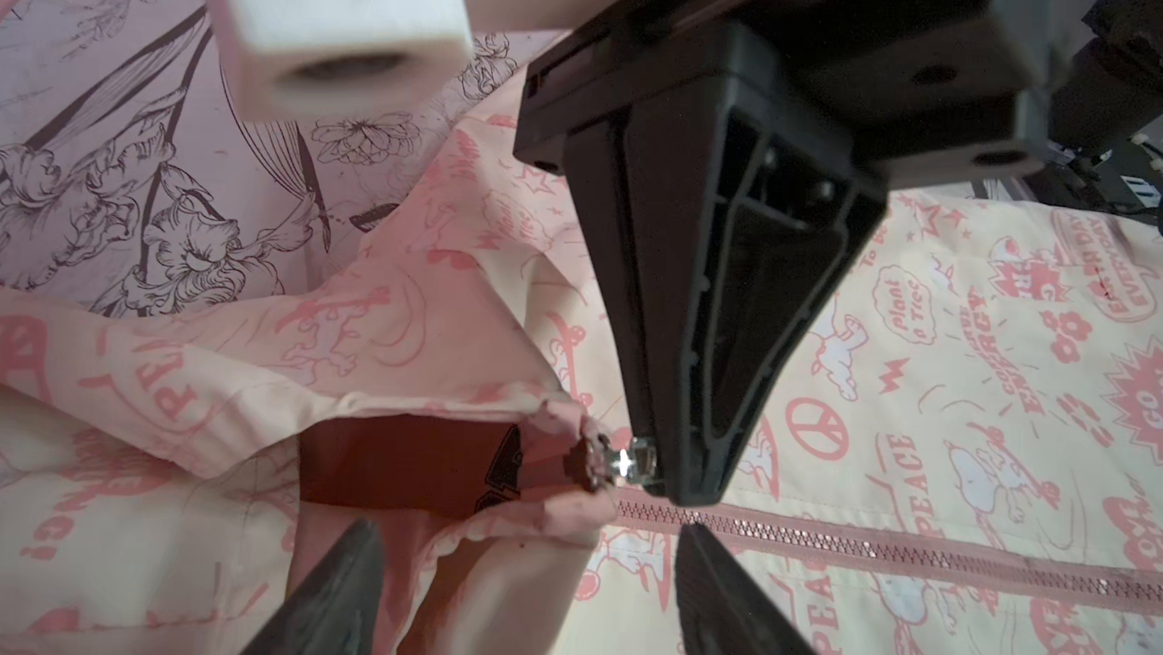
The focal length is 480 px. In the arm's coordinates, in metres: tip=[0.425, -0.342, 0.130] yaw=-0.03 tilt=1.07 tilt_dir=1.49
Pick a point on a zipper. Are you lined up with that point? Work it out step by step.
Zipper: at (893, 554)
Where the gripper would land if lowered vertically: (508, 584)
Offset right in the image ~ 0.170 m
Offset up in the image ~ 0.011 m
Image right, in the arm's axes = (cos(yaw), sin(yaw)) = (cos(-0.03), sin(-0.03)) = (1.000, -0.030)
Image up, in the arm's axes = (-sin(yaw), cos(yaw)) = (0.030, 1.000)
Move = offset right * image right + offset up * image up = 0.170 * (1.000, -0.030) + 0.011 * (0.030, 1.000) = (0.170, 0.006) m
Target = tip + move = (0.425, -0.342) + (0.170, 0.006) = (0.595, -0.336) m
Distance to move = sqrt(0.170**2 + 0.006**2) = 0.170 m
Lined up (within 0.02 m)? 0.170 >= 0.02, so no
